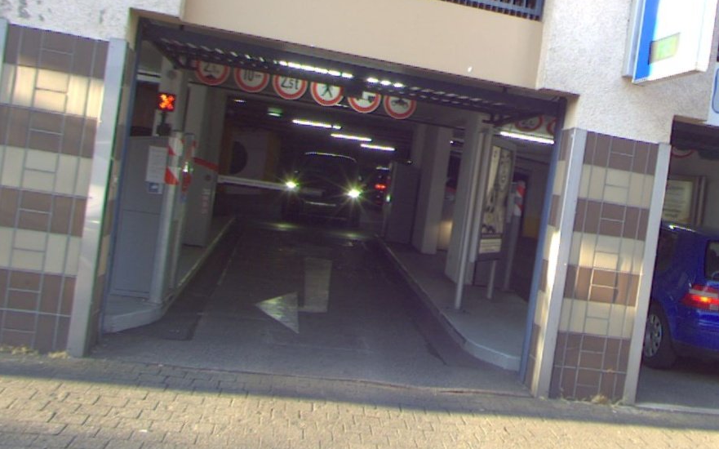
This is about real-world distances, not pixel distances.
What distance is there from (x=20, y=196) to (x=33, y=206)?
93mm

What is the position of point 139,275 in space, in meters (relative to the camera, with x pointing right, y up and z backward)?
(-1.86, -0.42, -7.40)

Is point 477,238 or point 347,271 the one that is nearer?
point 477,238

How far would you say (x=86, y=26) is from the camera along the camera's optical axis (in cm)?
565

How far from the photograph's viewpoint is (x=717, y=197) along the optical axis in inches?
454

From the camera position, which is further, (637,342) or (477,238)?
(477,238)

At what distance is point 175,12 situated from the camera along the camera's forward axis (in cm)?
566

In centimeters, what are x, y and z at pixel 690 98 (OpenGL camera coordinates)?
(258, 95, -597)

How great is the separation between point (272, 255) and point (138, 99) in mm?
5748

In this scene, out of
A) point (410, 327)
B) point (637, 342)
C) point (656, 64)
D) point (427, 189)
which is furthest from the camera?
point (427, 189)

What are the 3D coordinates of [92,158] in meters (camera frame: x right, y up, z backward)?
(-1.70, 0.42, -5.64)

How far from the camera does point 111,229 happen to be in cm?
602

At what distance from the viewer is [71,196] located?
568 cm

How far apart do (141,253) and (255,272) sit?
10.7 feet

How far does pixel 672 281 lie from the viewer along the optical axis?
7586 mm

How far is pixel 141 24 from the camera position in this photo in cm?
596

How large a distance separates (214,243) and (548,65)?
705 cm

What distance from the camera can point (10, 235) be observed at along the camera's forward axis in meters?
5.66

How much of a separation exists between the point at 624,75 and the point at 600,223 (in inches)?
43.7

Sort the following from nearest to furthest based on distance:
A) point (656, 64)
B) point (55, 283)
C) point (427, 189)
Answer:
point (656, 64)
point (55, 283)
point (427, 189)

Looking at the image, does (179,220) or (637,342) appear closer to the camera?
(637,342)

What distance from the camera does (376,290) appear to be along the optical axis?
10.3 meters

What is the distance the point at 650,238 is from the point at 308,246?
8.45 metres
